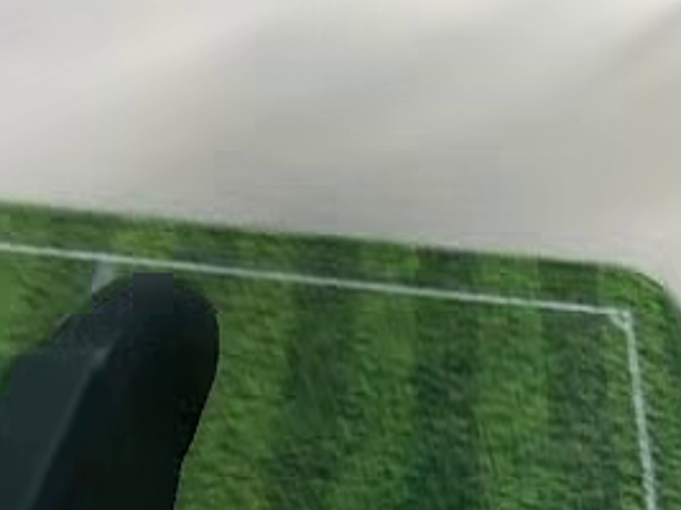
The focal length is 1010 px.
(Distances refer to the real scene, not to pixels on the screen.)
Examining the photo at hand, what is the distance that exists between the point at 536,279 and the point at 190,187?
7.5 centimetres

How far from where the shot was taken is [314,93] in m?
0.24

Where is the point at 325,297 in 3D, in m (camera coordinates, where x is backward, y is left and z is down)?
(-0.195, 0.003, 0.008)

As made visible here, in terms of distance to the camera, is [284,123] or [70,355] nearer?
[70,355]

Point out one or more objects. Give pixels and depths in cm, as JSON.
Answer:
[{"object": "mat", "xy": [345, 506], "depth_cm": 16.6}]

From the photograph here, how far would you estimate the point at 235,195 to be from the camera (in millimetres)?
215

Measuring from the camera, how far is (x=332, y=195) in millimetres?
216

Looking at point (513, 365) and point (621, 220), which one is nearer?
point (513, 365)

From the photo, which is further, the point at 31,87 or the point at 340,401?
the point at 31,87

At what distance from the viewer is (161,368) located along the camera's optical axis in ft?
0.31

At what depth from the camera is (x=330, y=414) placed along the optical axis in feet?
0.58

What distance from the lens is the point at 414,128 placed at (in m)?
0.23

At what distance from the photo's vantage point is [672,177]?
22.6 cm

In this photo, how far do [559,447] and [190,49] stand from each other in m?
0.13

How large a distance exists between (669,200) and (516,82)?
0.161 ft

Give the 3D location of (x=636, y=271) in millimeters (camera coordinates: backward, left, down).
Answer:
(-204, -61, 3)

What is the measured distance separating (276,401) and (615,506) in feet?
0.20

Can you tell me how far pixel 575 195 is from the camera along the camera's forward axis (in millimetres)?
221
